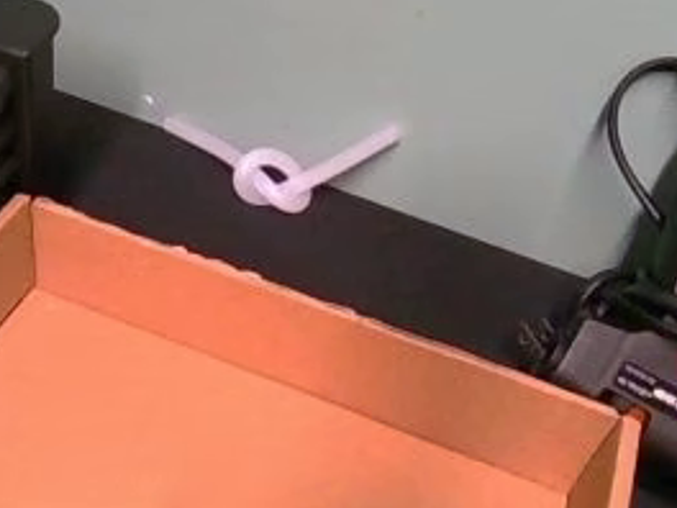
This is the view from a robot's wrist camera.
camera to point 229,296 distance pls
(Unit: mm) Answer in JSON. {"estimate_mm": 314}
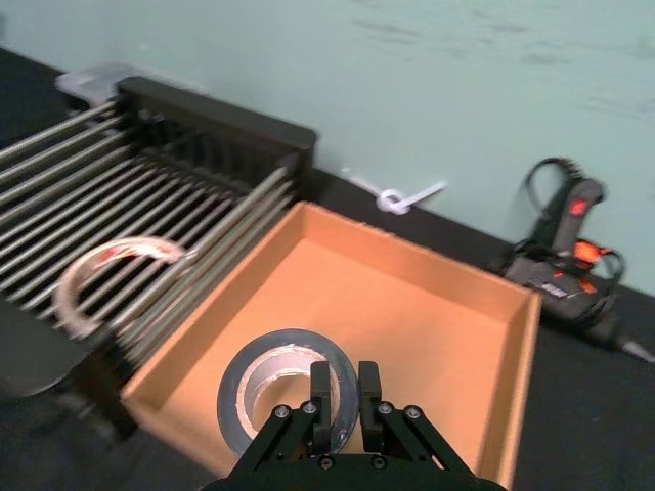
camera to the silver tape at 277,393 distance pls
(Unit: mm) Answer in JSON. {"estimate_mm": 264}
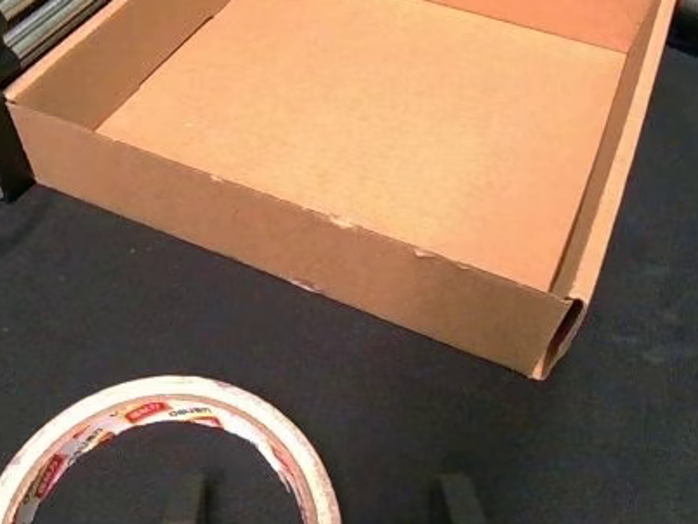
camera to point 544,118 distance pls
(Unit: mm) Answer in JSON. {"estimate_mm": 298}
